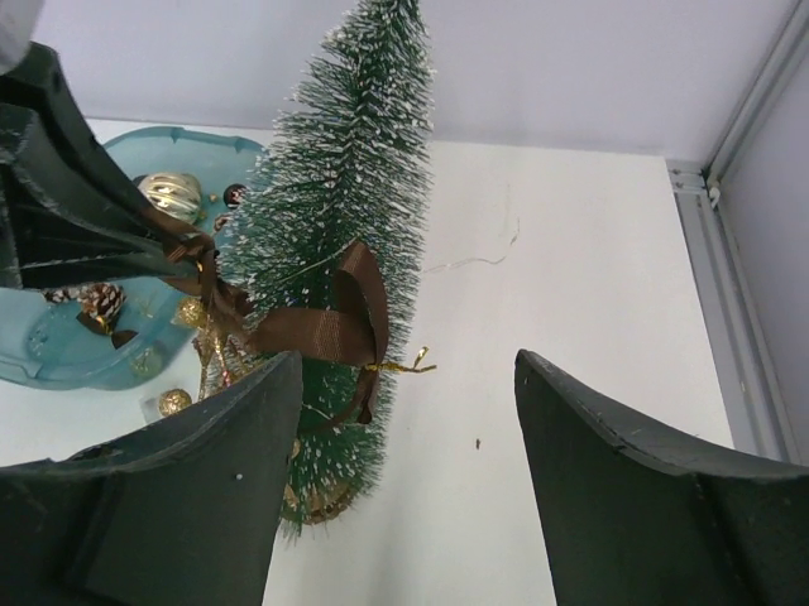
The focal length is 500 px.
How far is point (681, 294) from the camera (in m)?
0.563
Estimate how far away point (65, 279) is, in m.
0.232
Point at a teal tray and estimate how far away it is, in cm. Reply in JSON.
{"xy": [48, 352], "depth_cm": 54.0}
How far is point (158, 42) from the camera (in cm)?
72.5
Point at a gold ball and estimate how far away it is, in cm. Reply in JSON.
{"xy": [172, 400], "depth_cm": 48.8}
